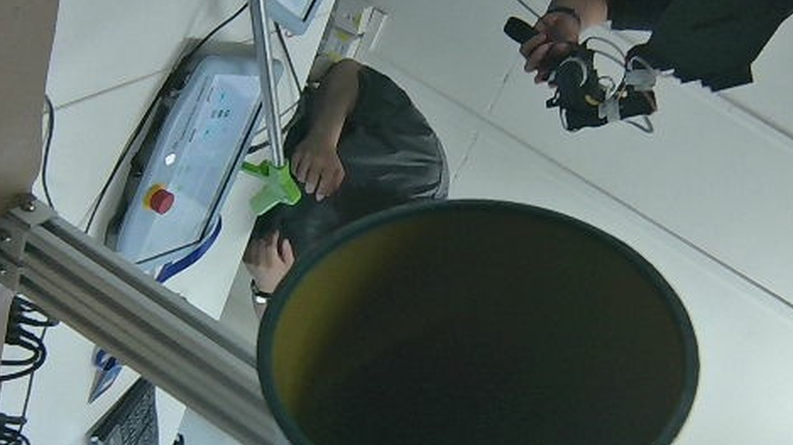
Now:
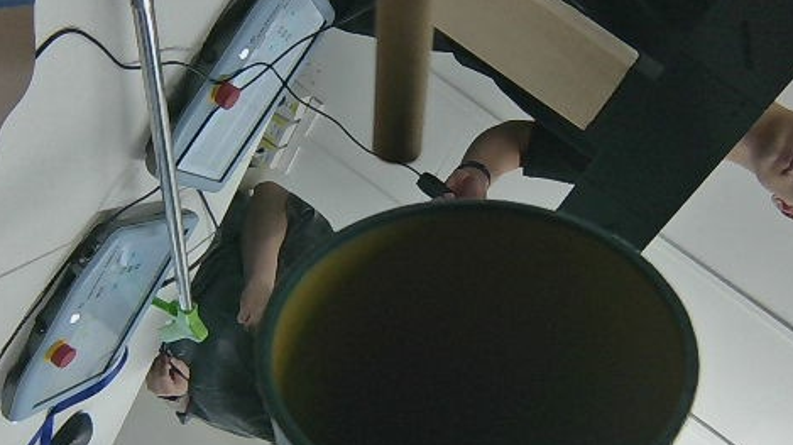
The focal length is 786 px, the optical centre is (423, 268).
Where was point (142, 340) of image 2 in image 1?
[234, 214]
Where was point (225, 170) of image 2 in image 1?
[308, 7]
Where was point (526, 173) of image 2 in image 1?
[613, 27]
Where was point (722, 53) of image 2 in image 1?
out of view
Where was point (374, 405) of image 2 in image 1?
moved
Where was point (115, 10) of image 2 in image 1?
out of view
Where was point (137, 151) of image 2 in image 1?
out of view
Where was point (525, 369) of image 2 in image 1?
moved
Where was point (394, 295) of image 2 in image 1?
moved
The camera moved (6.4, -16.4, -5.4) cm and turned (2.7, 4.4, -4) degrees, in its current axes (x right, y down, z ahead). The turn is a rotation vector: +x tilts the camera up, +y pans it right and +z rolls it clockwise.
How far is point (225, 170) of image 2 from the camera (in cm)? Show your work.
Same point in image 1: (308, 7)
Lens distortion: small
With the camera's turn undone = (308, 7) rotated by (-2.7, -4.4, 4) degrees = (265, 35)
Disparity in y = 35 - 170 = -135 px
Pixels from centre = 35 - 268 = -233 px
Depth = (focal length · move down - pixels from centre · move ahead) / disparity = (786 · (-16.4) - (-233) · (-5.4)) / (-135) = (-12890.4 - 1258.2) / (-135) = -14148.6 / (-135) = 104.8 cm
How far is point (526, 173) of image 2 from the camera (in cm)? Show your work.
Same point in image 1: (613, 27)
Lens distortion: small
With the camera's turn undone = (613, 27) rotated by (-2.7, -4.4, 4) degrees = (563, 82)
Disparity in y = 82 - 173 = -91 px
Pixels from centre = 82 - 268 = -186 px
Depth = (focal length · move down - pixels from centre · move ahead) / disparity = (786 · (-16.4) - (-186) · (-5.4)) / (-91) = (-12890.4 - 1004.4) / (-91) = -13894.8 / (-91) = 152.7 cm
